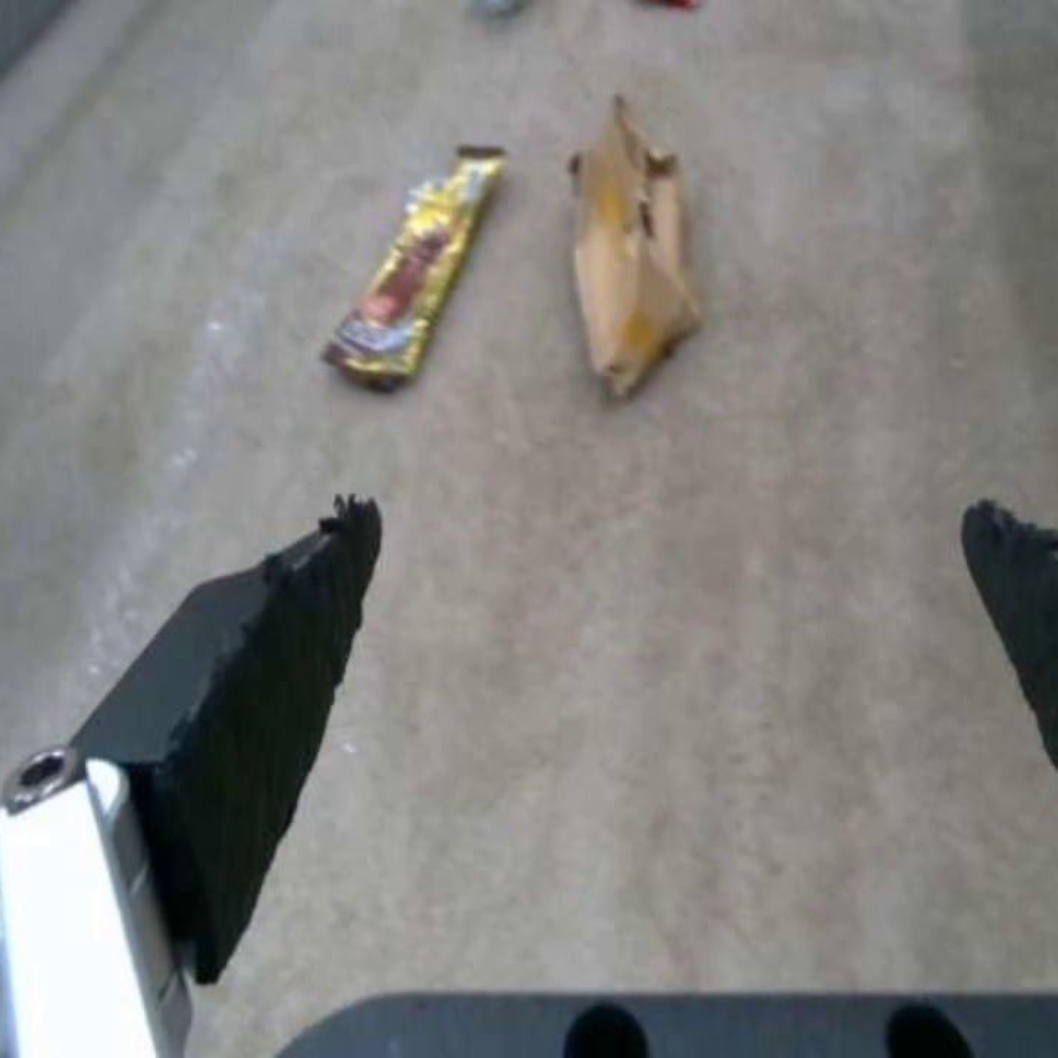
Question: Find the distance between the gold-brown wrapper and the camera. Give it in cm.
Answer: It's roughly 59.1 cm from the lens.

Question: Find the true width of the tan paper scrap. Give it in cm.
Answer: Around 9.1 cm, I'd say.

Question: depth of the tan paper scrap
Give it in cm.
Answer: Estimated at 48.2 cm.

